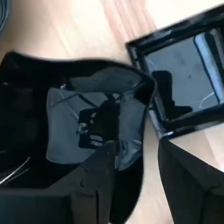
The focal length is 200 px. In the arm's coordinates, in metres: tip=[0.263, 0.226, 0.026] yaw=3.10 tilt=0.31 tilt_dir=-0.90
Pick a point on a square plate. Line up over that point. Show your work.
Square plate: at (198, 69)
Spot straight below the gripper: (136, 144)
Error right in the picture ≈ 0.035 m
Error up in the picture ≈ 0.044 m
Picture right, in the arm's axes = (cos(yaw), sin(yaw)) = (cos(3.10), sin(3.10)) = (-0.999, 0.042)
Picture up, in the arm's axes = (-sin(yaw), cos(yaw)) = (-0.042, -0.999)
Move = error right * picture right + error up * picture up = 0.035 * (-0.999, 0.042) + 0.044 * (-0.042, -0.999) = (-0.037, -0.042) m
Goal = tip + move = (0.263, 0.226) + (-0.037, -0.042) = (0.226, 0.184) m
Length of the move = sqrt((-0.037)^2 + (-0.042)^2) = 0.056 m
Already lined up (within 0.02 m)? 0.056 >= 0.02, so no
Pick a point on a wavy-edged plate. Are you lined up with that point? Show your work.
Wavy-edged plate: at (52, 113)
Spot straight below the gripper: (136, 144)
Error right in the picture ≈ -0.053 m
Error up in the picture ≈ 0.017 m
Picture right, in the arm's axes = (cos(yaw), sin(yaw)) = (cos(3.10), sin(3.10)) = (-0.999, 0.042)
Picture up, in the arm's axes = (-sin(yaw), cos(yaw)) = (-0.042, -0.999)
Move = error right * picture right + error up * picture up = -0.053 * (-0.999, 0.042) + 0.017 * (-0.042, -0.999) = (0.052, -0.019) m
Goal = tip + move = (0.263, 0.226) + (0.052, -0.019) = (0.315, 0.207) m
Length of the move = sqrt(0.052^2 + (-0.019)^2) = 0.055 m
Lined up (within 0.02 m)? 0.055 >= 0.02, so no
